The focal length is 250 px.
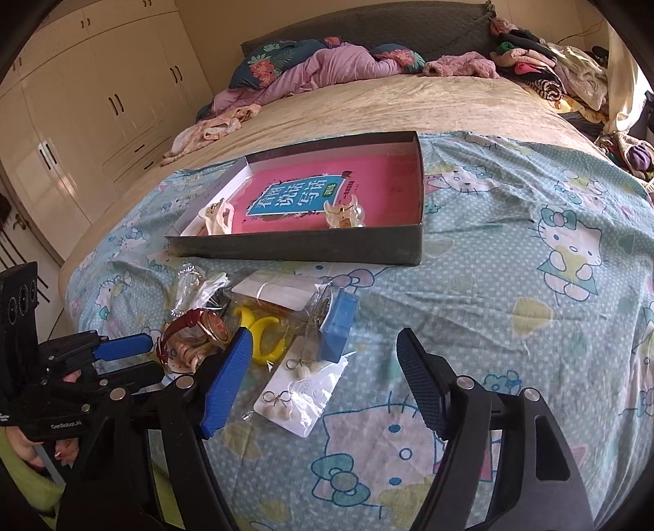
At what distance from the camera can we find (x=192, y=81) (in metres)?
1.923

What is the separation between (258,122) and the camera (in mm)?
849

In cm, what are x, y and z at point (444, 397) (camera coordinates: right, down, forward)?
(3.8, 4.1, 6.5)

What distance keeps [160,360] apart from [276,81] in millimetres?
1562

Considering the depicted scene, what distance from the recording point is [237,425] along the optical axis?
0.146m

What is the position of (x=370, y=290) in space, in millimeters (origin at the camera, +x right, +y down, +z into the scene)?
(35, 17, 190)

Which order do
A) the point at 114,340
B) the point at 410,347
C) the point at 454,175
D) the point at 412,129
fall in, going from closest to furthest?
the point at 410,347, the point at 114,340, the point at 454,175, the point at 412,129

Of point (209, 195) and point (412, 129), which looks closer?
point (209, 195)

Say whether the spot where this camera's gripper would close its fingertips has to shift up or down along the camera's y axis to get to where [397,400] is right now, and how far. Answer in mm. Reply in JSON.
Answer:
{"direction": "down", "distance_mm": 46}

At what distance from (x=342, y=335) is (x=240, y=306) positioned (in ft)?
0.337

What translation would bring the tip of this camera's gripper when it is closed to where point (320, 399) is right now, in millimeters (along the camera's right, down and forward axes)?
(-4, 50, 20)

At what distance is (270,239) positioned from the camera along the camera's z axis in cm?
21.8

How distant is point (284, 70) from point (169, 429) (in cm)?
163.0

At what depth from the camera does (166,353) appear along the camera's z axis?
6.87 inches

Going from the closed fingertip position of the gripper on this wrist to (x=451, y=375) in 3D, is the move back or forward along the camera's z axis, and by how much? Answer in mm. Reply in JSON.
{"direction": "back", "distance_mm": 55}

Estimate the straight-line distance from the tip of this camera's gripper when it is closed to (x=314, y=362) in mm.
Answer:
40

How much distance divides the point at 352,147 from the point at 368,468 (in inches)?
15.30

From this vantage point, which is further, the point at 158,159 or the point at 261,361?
the point at 158,159

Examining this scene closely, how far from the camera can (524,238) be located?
0.564ft

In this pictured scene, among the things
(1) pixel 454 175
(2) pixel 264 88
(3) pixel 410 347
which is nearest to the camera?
(3) pixel 410 347

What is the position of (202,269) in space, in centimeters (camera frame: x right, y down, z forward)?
(-13.9, 0.2, 26.2)

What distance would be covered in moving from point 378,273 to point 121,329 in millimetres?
333

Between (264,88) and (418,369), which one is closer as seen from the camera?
(418,369)

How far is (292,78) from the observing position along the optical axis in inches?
45.84

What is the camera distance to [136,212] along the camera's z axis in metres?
0.542

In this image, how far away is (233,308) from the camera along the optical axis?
214mm

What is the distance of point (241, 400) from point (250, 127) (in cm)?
94.2
